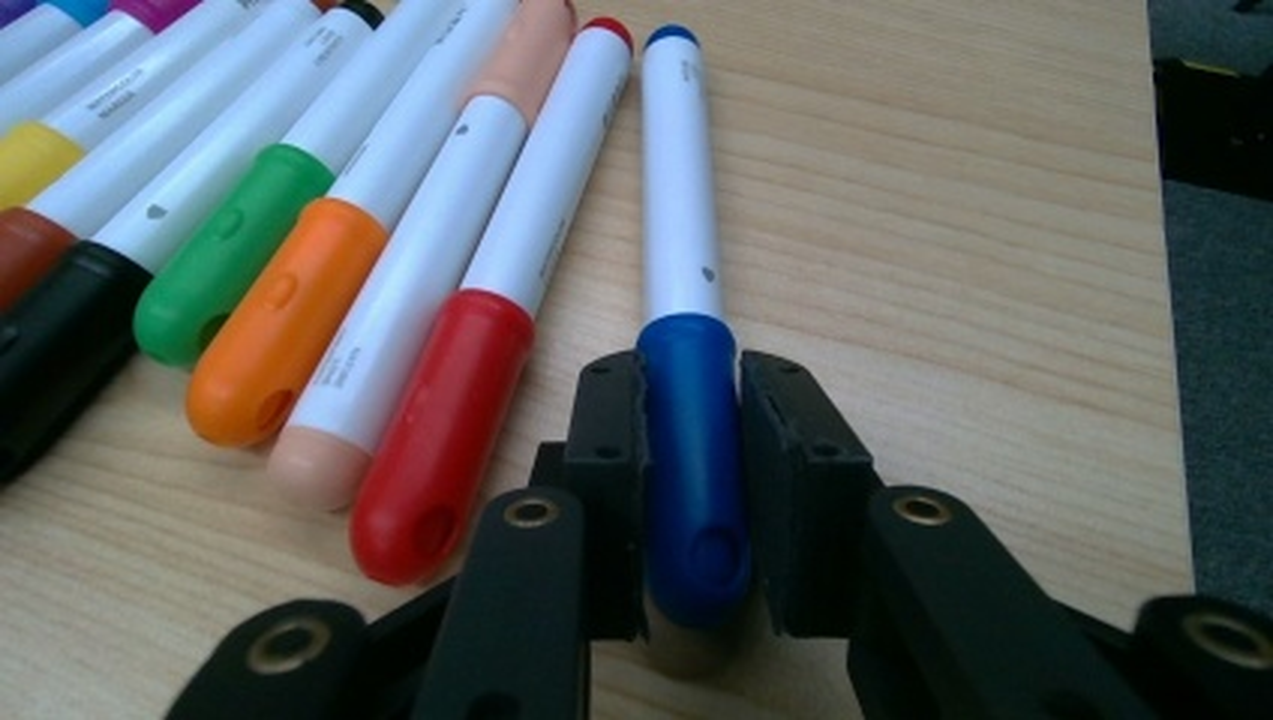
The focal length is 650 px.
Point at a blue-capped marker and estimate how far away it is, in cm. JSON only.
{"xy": [695, 526], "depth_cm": 8.1}
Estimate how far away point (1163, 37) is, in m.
1.25
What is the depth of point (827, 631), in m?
0.07
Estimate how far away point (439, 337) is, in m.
0.11
